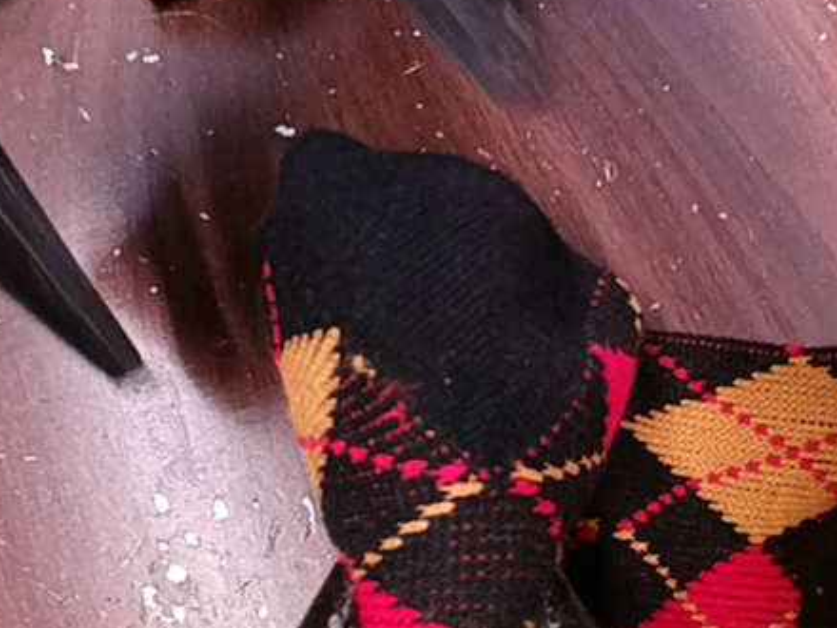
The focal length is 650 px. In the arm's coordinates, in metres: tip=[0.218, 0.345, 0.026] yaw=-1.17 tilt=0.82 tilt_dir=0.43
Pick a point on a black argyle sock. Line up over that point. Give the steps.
Black argyle sock: at (467, 360)
Spot straight below the gripper: (447, 588)
Offset right in the image ~ 0.004 m
Offset up in the image ~ 0.031 m
Image right, in the arm's axes = (cos(yaw), sin(yaw)) = (cos(-1.17), sin(-1.17)) = (0.390, -0.921)
Image up, in the arm's axes = (-sin(yaw), cos(yaw)) = (0.921, 0.390)
Move = offset right * image right + offset up * image up = 0.004 * (0.390, -0.921) + 0.031 * (0.921, 0.390) = (0.030, 0.008) m
New position = tip + move = (0.218, 0.345) + (0.030, 0.008) = (0.248, 0.353) m
Distance to move = sqrt(0.030**2 + 0.008**2) = 0.031 m
Lined up already (within 0.02 m)? 0.031 >= 0.02, so no
